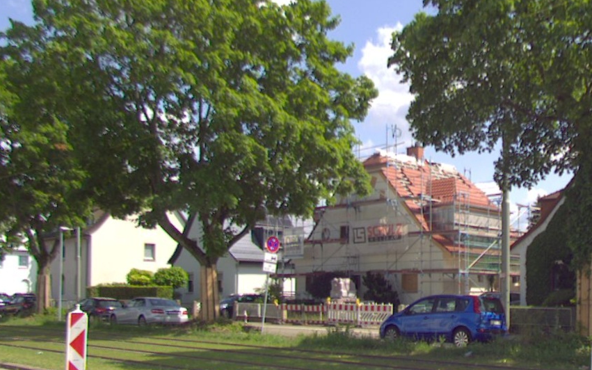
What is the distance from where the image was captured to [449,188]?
132ft

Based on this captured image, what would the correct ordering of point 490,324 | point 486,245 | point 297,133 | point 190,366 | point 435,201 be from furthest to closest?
1. point 435,201
2. point 486,245
3. point 297,133
4. point 490,324
5. point 190,366

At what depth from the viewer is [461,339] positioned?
58.7ft

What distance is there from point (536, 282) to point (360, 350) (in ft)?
52.5

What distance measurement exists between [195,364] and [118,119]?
41.9 ft

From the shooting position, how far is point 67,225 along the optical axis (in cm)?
3863

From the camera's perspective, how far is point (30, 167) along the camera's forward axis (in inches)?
1592

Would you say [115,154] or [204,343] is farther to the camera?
[115,154]

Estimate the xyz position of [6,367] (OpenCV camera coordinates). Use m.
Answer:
(-5.81, 3.67, 15.17)

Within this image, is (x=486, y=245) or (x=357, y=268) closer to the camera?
(x=486, y=245)

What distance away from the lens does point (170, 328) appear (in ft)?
96.9

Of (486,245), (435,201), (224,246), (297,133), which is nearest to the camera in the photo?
(297,133)

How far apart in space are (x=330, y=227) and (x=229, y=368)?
29262mm

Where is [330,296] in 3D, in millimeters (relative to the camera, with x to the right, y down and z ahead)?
(1970, 6175, 39680)

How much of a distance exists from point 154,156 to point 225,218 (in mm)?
4873

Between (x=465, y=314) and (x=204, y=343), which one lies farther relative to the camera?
(x=204, y=343)

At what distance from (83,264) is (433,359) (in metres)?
53.9

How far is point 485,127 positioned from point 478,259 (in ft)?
63.8

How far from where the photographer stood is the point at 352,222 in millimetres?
42208

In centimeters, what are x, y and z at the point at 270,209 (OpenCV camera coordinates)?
(-102, 109, 3134)

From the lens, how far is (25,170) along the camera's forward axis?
1589 inches

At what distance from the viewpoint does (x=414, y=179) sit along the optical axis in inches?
1459

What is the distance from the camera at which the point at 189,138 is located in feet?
109
